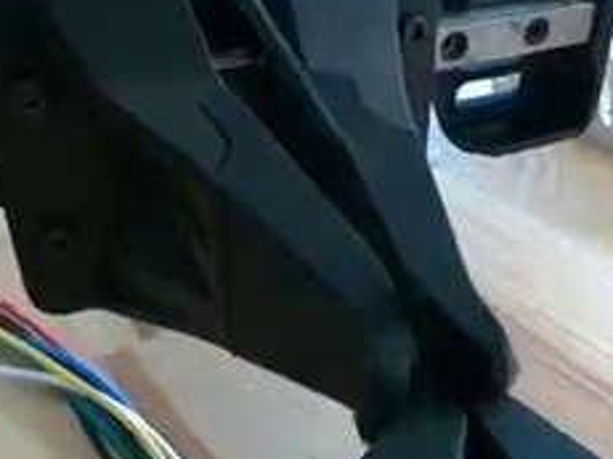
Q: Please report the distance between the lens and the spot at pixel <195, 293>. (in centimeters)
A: Around 11.9 centimeters.
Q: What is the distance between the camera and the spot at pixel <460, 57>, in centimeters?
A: Its depth is about 17.2 centimeters.
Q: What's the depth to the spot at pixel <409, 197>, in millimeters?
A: It's about 116 millimeters away.
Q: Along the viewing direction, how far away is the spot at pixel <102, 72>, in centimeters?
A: Approximately 11.8 centimeters.
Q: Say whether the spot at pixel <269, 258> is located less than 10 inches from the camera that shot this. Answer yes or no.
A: yes
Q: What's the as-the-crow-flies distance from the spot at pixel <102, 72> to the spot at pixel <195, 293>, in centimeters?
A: Just about 3.2 centimeters.
